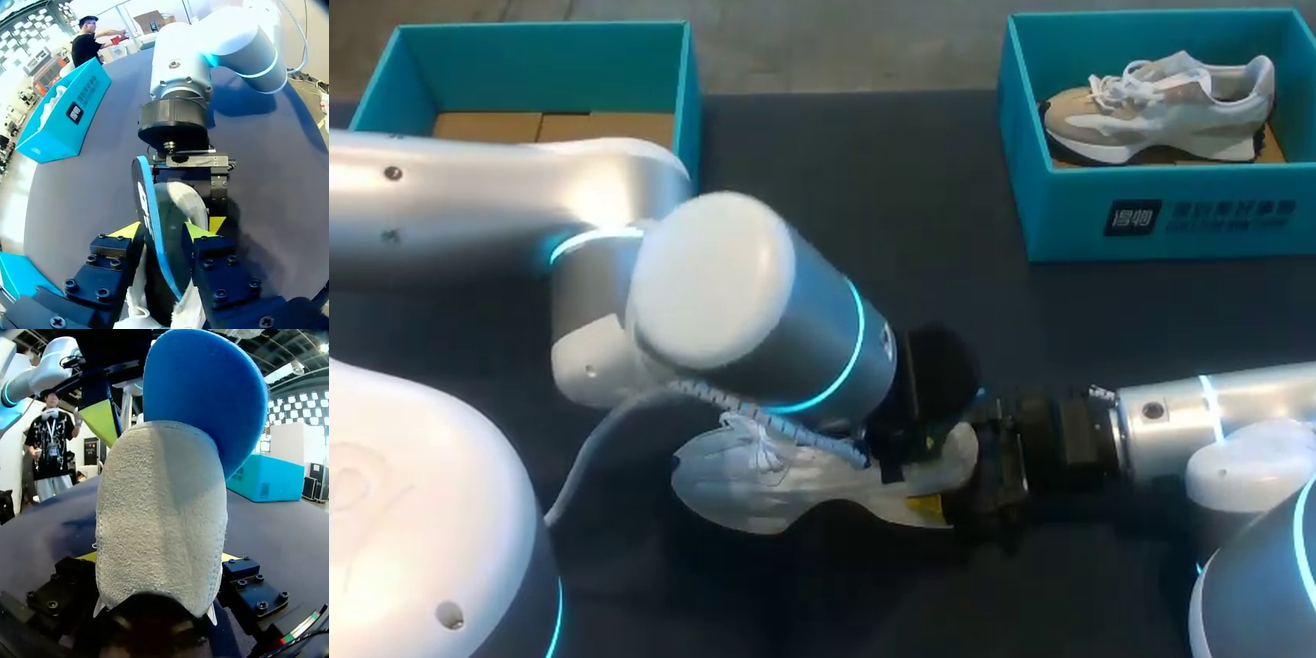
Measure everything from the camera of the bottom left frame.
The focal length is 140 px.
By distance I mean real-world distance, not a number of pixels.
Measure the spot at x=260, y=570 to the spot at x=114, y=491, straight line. approx 174 mm
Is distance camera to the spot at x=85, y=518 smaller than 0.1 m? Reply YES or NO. NO
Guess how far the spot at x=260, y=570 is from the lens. 123 mm.
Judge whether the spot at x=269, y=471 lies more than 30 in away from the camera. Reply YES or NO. NO
